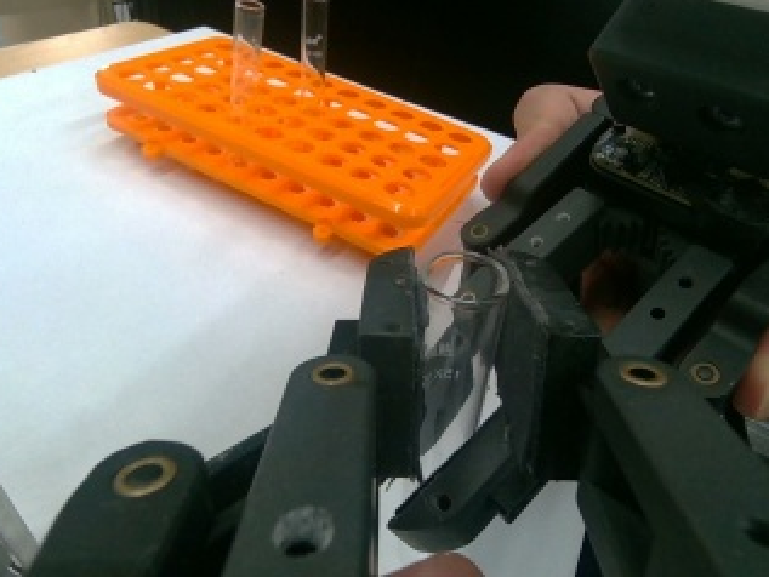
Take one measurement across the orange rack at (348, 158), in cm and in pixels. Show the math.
Actual size ~ 24.8 cm
Edge pixels: (99, 70), (454, 207)
Apparent size = sqrt((454 - 99)**2 + (207 - 70)**2) = 381 px
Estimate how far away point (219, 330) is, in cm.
25.9
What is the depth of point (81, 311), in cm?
25.3
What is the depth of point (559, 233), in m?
0.13
